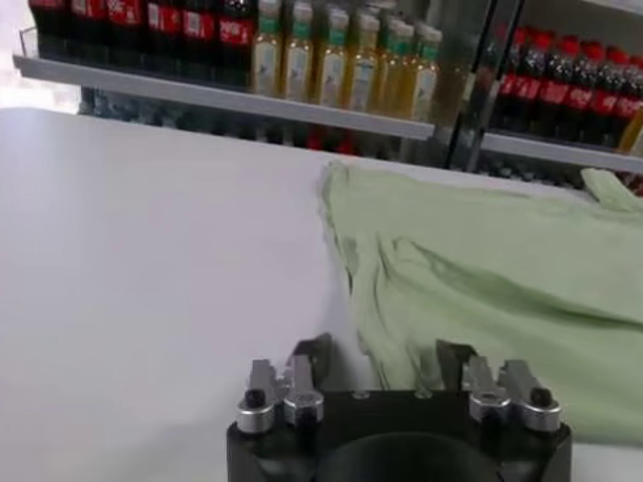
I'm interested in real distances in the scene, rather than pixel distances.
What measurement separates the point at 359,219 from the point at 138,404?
0.713ft

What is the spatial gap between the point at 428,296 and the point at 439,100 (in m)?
0.827

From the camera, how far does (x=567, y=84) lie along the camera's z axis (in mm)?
1006

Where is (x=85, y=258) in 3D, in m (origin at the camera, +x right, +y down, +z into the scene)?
(-0.142, 0.011, 0.272)

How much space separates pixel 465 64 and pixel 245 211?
2.474 feet

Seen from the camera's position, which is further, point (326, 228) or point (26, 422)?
point (326, 228)

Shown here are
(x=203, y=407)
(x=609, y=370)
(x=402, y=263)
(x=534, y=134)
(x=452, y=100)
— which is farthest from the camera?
(x=534, y=134)

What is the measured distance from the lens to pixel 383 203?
1.273ft

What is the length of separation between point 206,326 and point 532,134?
107.6 centimetres

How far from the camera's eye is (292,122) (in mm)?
1172

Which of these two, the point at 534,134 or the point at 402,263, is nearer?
the point at 402,263

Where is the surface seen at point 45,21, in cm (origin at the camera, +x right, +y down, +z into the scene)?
(-54.6, -43.5, 90.7)

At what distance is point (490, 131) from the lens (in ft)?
3.414

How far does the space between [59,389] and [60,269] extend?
9.0 cm

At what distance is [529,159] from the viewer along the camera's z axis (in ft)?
4.193

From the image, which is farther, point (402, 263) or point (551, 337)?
point (402, 263)

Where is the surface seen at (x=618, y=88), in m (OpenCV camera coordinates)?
(0.738, -0.379, 1.013)

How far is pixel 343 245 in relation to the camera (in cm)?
31.9

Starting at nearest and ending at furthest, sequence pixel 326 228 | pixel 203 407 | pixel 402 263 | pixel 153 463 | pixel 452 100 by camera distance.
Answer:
pixel 153 463 < pixel 203 407 < pixel 402 263 < pixel 326 228 < pixel 452 100

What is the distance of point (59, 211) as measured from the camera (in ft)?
1.026

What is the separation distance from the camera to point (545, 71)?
1001mm

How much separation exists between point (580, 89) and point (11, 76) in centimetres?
165.4

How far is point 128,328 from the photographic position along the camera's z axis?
0.753 feet
